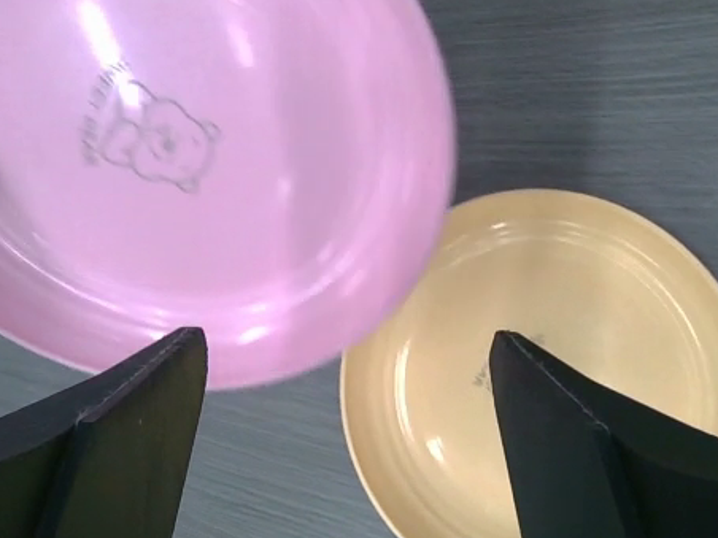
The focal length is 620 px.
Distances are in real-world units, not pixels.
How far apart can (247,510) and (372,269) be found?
0.244m

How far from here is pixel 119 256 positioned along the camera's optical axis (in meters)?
0.242

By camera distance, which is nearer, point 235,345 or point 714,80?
point 235,345

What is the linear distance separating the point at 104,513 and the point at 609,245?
0.254m

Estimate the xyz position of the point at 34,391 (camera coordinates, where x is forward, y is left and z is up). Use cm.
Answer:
(51.6, 27.2, -10.2)

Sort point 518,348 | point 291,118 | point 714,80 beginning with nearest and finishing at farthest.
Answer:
point 518,348
point 291,118
point 714,80

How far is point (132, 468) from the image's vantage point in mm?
102

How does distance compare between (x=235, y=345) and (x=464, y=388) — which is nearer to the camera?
(x=235, y=345)

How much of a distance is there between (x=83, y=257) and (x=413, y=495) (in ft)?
0.664

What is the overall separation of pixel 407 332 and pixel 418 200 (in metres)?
0.142

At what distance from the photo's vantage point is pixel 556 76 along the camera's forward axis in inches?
12.94

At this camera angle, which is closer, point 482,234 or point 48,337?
point 48,337

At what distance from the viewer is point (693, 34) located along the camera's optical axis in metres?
0.298

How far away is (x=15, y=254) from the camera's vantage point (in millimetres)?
240

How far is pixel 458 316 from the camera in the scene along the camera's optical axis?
1.075ft

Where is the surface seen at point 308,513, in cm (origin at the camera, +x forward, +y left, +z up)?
(37.6, 3.0, -14.8)

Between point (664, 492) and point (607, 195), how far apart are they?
0.874ft

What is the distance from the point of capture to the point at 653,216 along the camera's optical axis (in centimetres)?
29.9

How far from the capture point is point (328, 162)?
0.213 metres

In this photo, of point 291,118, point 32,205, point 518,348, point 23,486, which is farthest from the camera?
point 32,205

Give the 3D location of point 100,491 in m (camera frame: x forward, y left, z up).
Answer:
(0.090, 0.038, -0.033)

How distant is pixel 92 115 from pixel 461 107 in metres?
0.210

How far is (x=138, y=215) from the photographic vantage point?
0.232 meters
